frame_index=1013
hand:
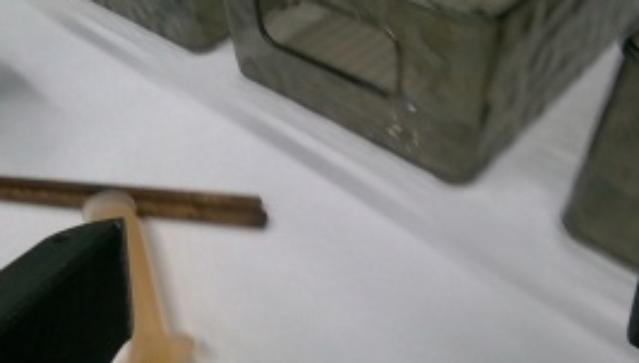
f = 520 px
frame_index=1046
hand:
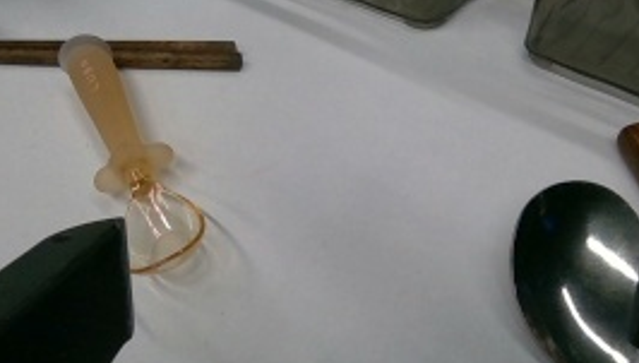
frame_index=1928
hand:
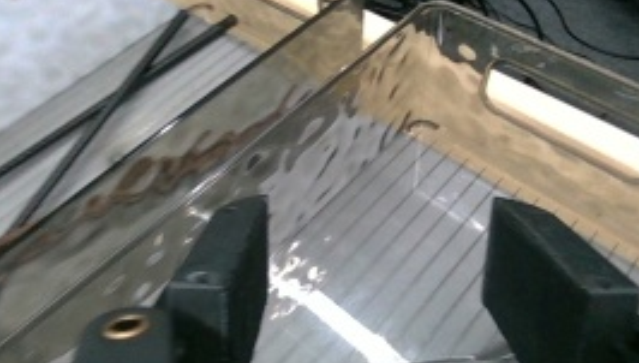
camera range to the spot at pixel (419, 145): 28 centimeters
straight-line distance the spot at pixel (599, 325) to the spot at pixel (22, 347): 16 centimeters
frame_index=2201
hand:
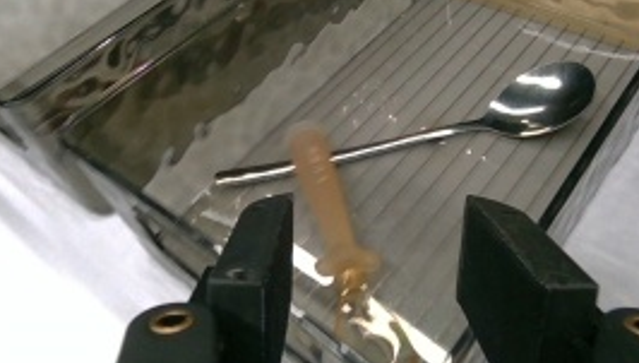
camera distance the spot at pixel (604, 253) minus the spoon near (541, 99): -3 centimeters
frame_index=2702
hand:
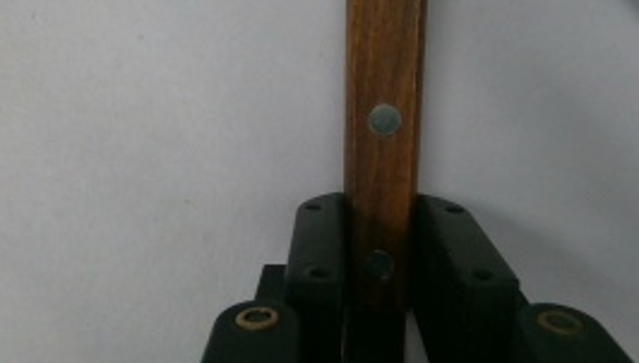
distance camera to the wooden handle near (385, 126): 9 centimeters
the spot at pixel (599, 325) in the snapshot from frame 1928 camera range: 7 centimeters
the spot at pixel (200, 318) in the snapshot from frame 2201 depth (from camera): 7 centimeters
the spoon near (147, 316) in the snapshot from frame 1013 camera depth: 17 centimeters
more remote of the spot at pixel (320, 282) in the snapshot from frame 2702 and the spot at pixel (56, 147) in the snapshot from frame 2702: The spot at pixel (56, 147) in the snapshot from frame 2702
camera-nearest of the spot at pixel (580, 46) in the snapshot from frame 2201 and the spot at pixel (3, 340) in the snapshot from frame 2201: The spot at pixel (3, 340) in the snapshot from frame 2201
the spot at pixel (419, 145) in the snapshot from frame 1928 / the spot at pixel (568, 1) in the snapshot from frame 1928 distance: 136 centimeters
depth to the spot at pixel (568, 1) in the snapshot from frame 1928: 140 centimeters
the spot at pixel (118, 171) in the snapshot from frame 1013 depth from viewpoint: 24 centimeters
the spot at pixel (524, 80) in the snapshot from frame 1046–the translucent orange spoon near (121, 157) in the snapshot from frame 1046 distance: 15 centimeters
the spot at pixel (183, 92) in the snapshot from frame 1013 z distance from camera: 29 centimeters
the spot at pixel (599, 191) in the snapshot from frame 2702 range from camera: 10 centimeters
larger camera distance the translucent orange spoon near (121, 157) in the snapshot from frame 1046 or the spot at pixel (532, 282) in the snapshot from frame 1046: The translucent orange spoon near (121, 157) in the snapshot from frame 1046
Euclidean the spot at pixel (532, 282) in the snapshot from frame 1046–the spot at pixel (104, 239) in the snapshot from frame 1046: 10 centimeters
